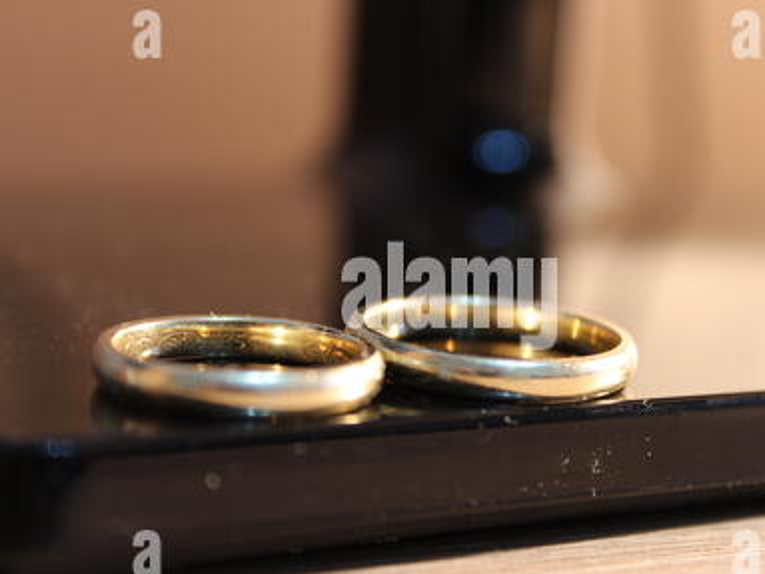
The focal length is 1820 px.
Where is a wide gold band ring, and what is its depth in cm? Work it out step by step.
Position in the image: (240, 365)
Endpoints: (94, 355), (382, 375)
Apparent size = sqrt((382 - 94)**2 + (375 - 355)**2) = 289 px
Actual size ~ 2.1 cm
Distance from the camera = focal length * actual size / apparent size = 1820 * 2.1 / 289 = 13.2 cm
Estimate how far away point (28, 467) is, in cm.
12.1
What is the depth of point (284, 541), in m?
0.129
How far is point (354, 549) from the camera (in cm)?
13.4
